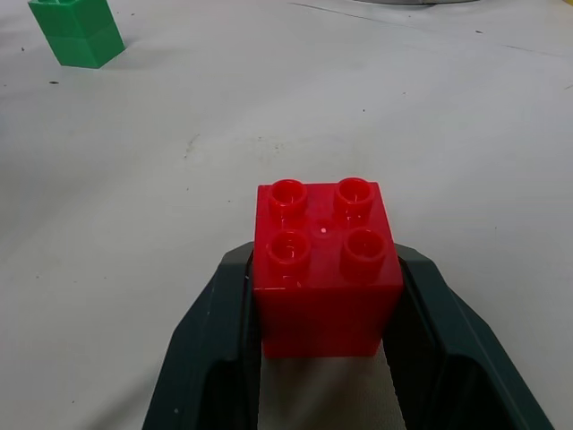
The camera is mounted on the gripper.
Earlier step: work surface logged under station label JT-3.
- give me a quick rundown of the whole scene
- Two dark gripper fingers are at the bottom of the view, with a red studded toy brick between them. The surface is whitish with some scuffs and specks, and a green block sits at the upper left. Part of a shiny grey object shows at the top edge, and a bit of something yellow at the top right corner.
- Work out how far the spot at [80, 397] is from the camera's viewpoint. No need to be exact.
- 90 millimetres
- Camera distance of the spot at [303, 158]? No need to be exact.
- 157 millimetres
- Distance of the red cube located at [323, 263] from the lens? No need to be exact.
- 73 millimetres
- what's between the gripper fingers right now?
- A red toy brick with four studs
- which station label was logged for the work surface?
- JT-3
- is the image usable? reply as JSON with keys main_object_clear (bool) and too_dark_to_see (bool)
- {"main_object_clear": true, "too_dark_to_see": false}
